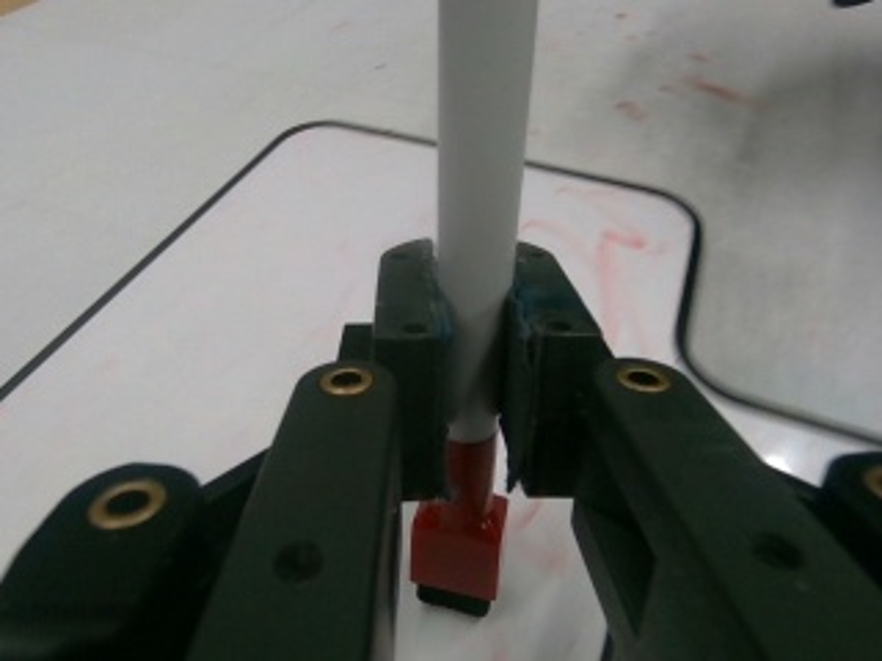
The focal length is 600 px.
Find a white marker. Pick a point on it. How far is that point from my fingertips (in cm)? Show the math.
Where the fingertips would meet: at (456, 305), depth ≈ 10.8 cm
White marker: at (491, 185), depth ≈ 8.1 cm
Forward = object depth − fingertip depth = 8.1 − 10.8 = -2.7 cm
Right of the fingertips ≈ 0.4 cm
Down from the fingertips ≈ -1.5 cm
Straight-line distance = √(forward² + right² + down²) = √((-2.7)² + 0.4² + (-1.5)²) = 3.1 cm
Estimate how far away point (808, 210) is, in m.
0.209
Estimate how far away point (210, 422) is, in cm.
14.9
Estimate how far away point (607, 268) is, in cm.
18.4
